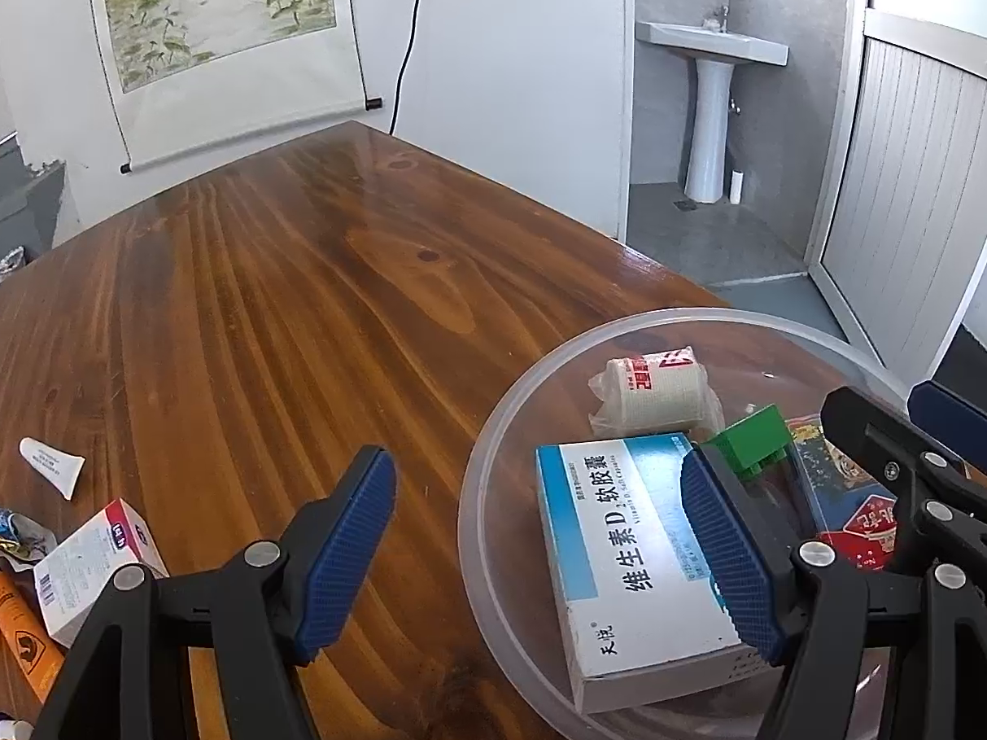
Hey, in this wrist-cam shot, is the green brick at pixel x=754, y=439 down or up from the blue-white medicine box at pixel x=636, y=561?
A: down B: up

B

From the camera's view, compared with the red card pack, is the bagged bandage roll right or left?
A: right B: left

B

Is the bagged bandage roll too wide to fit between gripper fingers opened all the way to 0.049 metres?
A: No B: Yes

A

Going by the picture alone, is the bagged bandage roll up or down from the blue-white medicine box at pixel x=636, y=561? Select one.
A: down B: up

B

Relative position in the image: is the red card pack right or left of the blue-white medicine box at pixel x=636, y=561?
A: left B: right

B

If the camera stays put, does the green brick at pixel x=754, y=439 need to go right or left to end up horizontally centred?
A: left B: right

A

